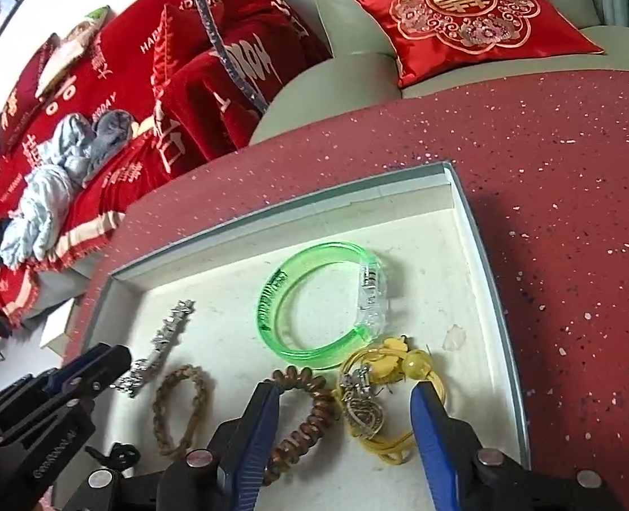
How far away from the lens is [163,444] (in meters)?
0.175

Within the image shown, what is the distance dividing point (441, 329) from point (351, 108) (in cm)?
44.0

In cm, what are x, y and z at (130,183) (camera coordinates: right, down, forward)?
(-51.7, -21.7, 87.3)

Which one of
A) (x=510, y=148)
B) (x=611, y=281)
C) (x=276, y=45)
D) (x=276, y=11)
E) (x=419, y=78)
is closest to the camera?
(x=611, y=281)

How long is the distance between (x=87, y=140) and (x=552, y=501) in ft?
5.531

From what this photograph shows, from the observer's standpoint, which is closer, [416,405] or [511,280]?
[416,405]

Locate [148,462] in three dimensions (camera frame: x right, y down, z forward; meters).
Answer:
(-0.111, 0.128, 0.177)

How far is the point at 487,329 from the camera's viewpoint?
14.4 centimetres

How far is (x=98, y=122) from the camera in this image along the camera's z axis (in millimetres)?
1265

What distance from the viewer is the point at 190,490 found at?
0.062 m

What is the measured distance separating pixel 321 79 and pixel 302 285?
53.5cm

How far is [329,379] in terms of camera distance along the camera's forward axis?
0.156 metres

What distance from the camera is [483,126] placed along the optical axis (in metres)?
0.247

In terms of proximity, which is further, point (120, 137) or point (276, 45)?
point (120, 137)

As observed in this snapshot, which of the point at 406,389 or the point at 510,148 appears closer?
the point at 406,389

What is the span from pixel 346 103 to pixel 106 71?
1.282 m

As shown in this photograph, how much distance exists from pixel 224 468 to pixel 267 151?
33.1 cm

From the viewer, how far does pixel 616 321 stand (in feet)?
0.388

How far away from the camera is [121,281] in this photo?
28.3 cm

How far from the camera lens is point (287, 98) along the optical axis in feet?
1.978

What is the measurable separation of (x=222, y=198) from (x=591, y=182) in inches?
12.44

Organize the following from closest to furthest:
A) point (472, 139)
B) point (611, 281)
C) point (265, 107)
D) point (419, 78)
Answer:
1. point (611, 281)
2. point (472, 139)
3. point (419, 78)
4. point (265, 107)

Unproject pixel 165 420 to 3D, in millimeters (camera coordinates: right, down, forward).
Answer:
(-98, 101, 189)
